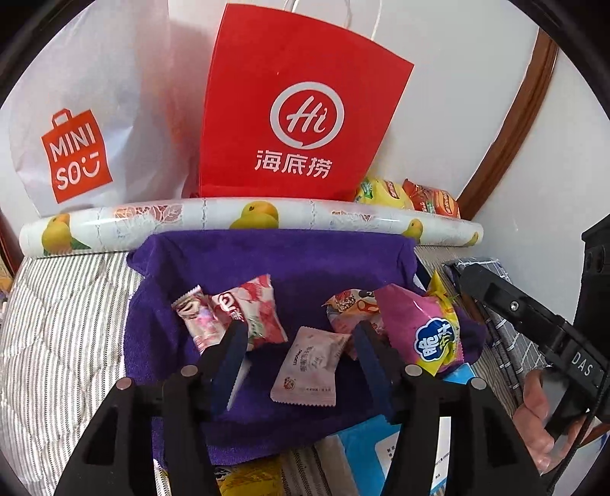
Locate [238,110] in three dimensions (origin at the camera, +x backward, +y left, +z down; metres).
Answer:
(-0.197, 0.065, -0.160)

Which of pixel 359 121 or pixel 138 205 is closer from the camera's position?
pixel 138 205

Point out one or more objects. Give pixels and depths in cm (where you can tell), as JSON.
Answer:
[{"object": "white MINISO bag", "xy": [76, 126]}, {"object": "fruit-print roll", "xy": [244, 217], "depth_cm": 23.7}, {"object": "purple cloth", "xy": [274, 263], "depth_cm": 26.4}, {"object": "cartoon-print packet", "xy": [350, 305], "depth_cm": 20.4}, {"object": "pale pink packet", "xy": [309, 366], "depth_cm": 16.7}, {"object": "red paper bag", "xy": [301, 110], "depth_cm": 21.3}]

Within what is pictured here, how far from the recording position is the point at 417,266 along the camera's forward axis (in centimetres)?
29.9

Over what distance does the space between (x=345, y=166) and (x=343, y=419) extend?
282mm

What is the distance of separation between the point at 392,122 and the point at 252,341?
429 mm

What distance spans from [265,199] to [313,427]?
221 mm

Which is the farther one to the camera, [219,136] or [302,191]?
[302,191]

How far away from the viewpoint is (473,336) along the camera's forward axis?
219 mm

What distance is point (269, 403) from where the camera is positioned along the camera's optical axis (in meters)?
0.161

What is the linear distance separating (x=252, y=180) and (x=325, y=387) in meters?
0.241

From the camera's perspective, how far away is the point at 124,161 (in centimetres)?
16.8

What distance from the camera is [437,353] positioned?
148 mm

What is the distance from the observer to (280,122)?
0.220 meters

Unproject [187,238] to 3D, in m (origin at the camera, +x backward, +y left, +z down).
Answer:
(-0.219, 0.116, -0.027)

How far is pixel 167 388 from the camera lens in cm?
6.1

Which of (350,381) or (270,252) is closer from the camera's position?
(350,381)

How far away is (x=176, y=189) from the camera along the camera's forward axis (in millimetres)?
259
